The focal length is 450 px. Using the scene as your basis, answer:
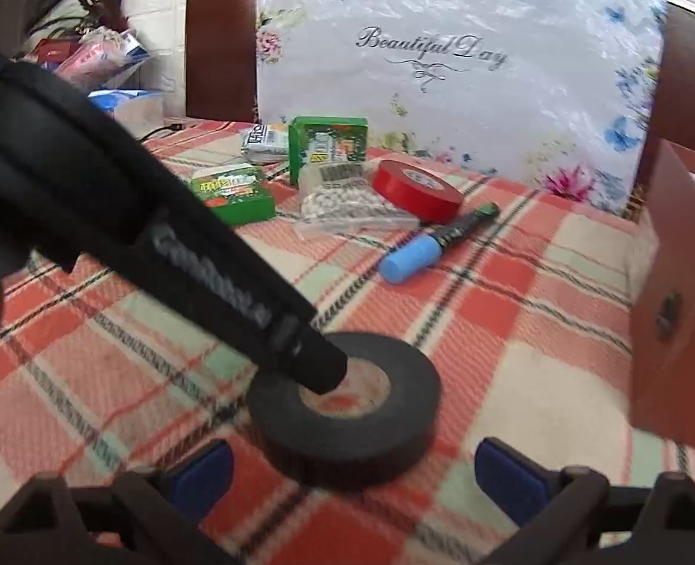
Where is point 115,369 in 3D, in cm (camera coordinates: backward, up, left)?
(-18.6, -3.7, 10.9)

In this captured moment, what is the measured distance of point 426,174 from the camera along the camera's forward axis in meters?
0.35

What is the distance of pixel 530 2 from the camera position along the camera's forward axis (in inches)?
13.61

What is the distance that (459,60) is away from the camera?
0.41 m

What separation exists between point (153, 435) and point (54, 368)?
75mm

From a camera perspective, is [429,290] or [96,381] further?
[429,290]

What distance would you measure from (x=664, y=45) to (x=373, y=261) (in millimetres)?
350

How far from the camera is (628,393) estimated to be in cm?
19.0

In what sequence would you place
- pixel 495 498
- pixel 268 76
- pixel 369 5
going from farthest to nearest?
pixel 268 76 → pixel 369 5 → pixel 495 498

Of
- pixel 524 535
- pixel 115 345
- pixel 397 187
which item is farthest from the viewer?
pixel 397 187

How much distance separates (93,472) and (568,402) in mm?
205

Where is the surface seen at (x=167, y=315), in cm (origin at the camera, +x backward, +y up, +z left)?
(-22.3, -1.6, 9.6)

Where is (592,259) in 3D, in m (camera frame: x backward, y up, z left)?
(-0.295, 0.022, -0.180)

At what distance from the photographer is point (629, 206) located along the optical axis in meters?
0.38

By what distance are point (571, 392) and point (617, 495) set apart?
0.12 meters

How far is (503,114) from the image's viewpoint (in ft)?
1.36

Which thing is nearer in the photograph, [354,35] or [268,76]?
[354,35]

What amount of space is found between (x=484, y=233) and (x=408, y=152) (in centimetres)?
21.3

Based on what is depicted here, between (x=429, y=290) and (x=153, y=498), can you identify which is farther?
(x=429, y=290)

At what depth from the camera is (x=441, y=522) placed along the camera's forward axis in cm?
13.4

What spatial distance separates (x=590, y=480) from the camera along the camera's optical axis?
0.08 metres

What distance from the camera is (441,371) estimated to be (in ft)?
0.64

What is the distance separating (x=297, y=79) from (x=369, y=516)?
0.51 meters
